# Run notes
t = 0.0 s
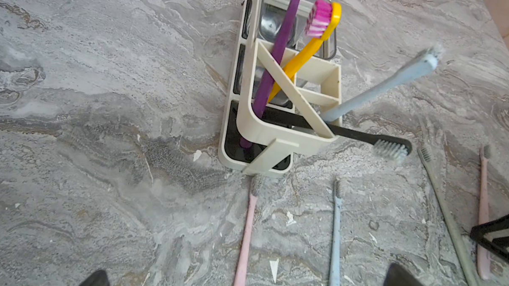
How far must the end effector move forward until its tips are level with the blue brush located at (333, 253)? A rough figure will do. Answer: The blue brush located at (333, 253): 14 cm.
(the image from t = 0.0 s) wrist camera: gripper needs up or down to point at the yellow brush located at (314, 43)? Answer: It has to go up to point at the yellow brush located at (314, 43).
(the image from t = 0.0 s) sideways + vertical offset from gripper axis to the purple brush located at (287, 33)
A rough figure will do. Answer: 3 cm to the right and 4 cm up to line up with the purple brush located at (287, 33).
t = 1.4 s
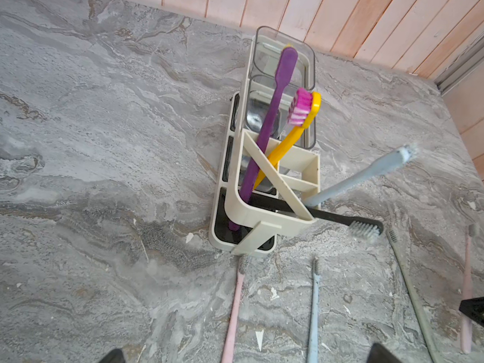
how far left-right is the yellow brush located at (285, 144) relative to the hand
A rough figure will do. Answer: 3 cm to the right, approximately.
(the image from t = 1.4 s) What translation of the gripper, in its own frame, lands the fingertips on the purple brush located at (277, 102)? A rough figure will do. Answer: It's 2 cm to the right, 7 cm up and 16 cm forward.
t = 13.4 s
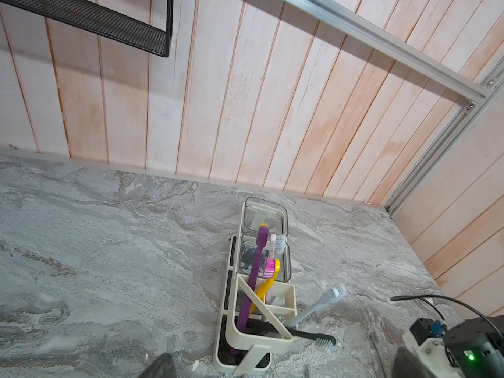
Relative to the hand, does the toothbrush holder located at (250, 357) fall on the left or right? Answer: left
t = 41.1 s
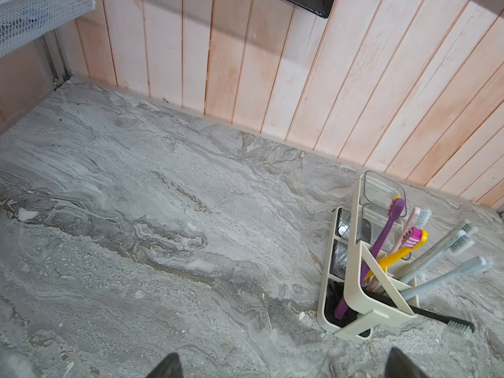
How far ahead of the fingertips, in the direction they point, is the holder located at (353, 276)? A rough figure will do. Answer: 17 cm ahead.
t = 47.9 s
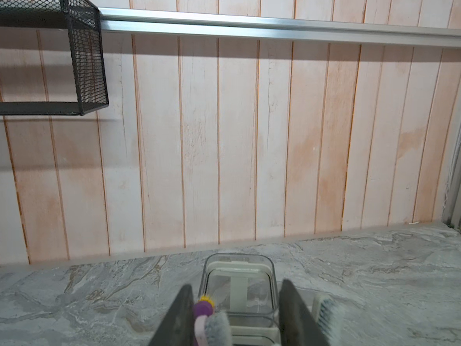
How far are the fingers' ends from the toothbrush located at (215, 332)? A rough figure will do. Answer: It's 5 cm.
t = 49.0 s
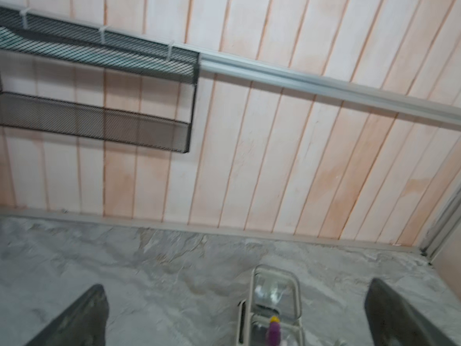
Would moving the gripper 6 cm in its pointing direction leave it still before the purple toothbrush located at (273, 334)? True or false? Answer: true
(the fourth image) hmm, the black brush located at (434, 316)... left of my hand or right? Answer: Right for the black brush located at (434, 316).
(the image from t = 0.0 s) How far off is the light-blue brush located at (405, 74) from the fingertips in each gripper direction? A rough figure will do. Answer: Travel 9 cm to the right, 3 cm up and 10 cm forward.
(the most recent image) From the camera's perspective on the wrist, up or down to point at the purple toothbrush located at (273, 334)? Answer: It's down.
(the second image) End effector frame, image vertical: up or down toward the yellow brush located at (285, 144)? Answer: Shift up.
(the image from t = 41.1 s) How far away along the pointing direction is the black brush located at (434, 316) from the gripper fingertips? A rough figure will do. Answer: The black brush located at (434, 316): 13 cm.
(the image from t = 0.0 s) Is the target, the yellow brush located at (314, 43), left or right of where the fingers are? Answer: right
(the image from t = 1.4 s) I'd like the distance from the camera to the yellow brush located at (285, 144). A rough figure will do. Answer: It's 19 cm away.
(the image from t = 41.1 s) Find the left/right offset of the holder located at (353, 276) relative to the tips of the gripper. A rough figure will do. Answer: About 8 cm to the right.
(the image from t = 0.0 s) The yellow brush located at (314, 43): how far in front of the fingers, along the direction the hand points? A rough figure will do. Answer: About 12 cm.
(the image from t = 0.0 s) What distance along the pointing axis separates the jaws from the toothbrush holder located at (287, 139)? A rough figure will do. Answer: It's 13 cm.
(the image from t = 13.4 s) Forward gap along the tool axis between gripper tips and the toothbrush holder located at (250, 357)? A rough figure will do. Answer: 13 cm or so.
